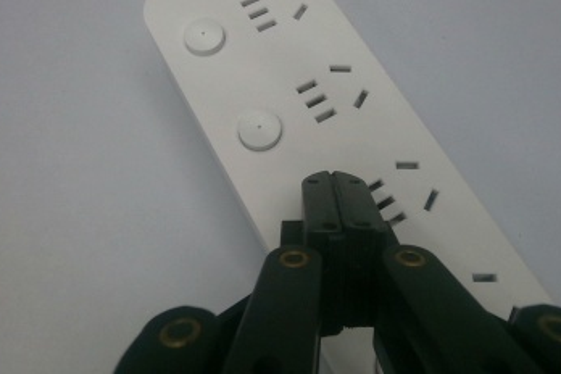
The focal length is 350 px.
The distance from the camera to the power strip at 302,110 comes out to 12 cm.
